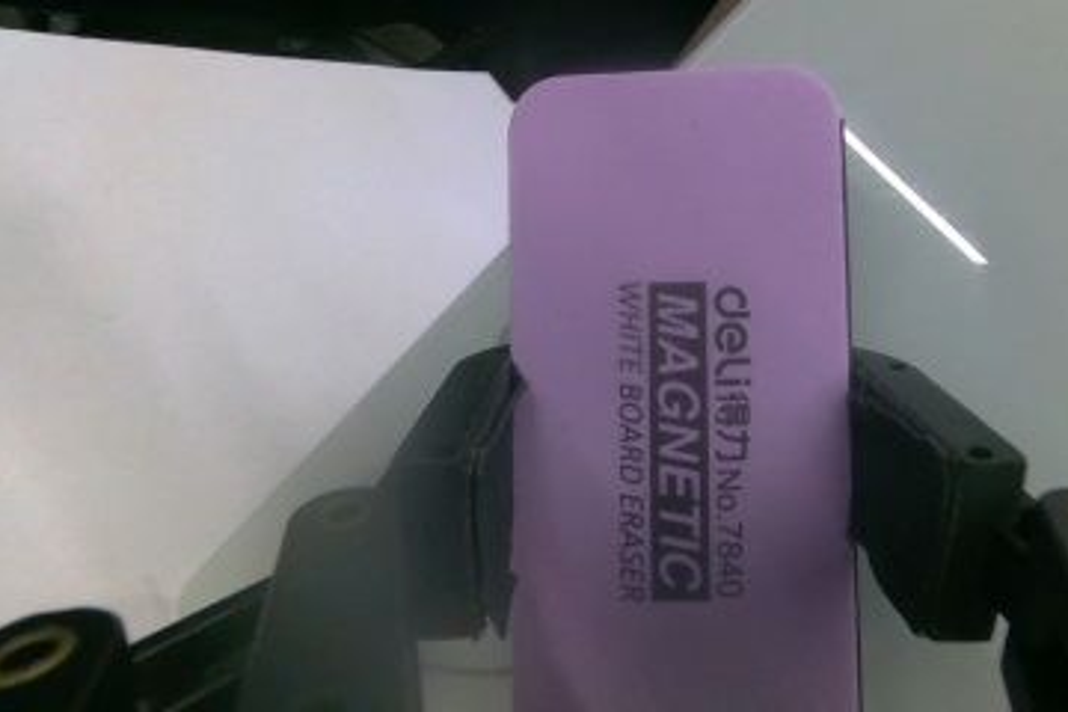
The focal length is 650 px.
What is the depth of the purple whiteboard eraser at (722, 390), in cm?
8.2
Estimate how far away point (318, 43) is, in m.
1.38
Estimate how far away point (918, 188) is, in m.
0.13
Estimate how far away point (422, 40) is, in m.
1.50
